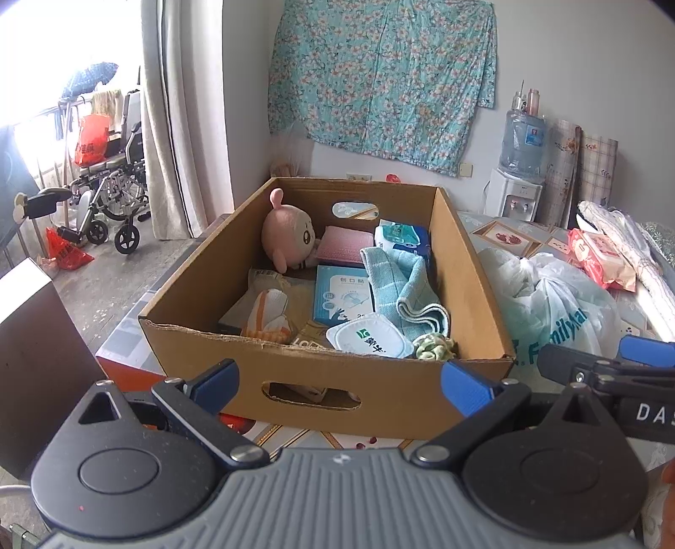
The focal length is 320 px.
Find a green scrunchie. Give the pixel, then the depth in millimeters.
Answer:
(435, 345), 255 millimeters

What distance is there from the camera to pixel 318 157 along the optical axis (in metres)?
1.839

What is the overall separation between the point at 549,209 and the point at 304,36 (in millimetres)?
1788

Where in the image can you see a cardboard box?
[321, 388]

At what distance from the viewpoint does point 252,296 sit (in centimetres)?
36.1

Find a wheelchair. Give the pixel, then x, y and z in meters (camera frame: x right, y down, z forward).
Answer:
(109, 186), at (-1.169, -0.514, 1.222)

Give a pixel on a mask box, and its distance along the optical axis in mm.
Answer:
[341,295], 380 mm

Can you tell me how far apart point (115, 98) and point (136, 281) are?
161.4cm

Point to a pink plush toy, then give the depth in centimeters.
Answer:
[287,239], 41.8 centimeters

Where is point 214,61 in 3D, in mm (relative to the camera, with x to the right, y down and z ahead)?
(-564, -1011, 1055)

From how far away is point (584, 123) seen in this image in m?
1.335

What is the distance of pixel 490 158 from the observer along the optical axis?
65.65 inches

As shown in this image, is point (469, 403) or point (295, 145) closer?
point (469, 403)

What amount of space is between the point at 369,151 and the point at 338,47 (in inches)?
26.45

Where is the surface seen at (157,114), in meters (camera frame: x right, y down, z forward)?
(-0.836, -0.790, 1.101)

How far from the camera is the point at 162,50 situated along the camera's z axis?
3.089 feet

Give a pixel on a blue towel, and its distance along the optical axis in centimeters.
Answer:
(414, 291), 35.3 centimeters

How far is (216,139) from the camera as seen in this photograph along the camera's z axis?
1.285 metres

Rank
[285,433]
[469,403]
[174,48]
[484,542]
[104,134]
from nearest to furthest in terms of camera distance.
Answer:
[484,542], [469,403], [285,433], [174,48], [104,134]

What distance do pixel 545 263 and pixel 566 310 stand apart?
7.0 centimetres

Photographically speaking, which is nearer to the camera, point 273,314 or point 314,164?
point 273,314

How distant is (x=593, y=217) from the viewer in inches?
23.65

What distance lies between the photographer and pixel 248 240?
1.320 feet
